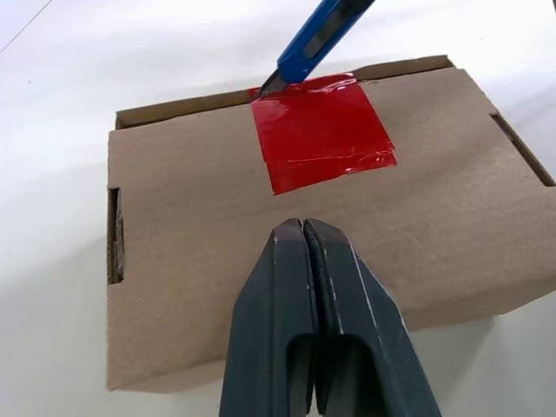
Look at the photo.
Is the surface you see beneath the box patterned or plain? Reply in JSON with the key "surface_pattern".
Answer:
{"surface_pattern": "plain"}
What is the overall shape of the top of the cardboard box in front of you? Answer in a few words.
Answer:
Roughly rectangular
In this picture, how far from the camera is the spot at (356,285)?
Answer:
6.6 centimetres.
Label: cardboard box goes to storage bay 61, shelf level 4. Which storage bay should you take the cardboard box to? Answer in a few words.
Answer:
Storage bay 61
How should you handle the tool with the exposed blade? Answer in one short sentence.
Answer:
Grip it by the handle and keep the blade pointed away from people.
What's the distance from my viewpoint to the tape seen at (321,129)?
Answer:
12.7 centimetres.
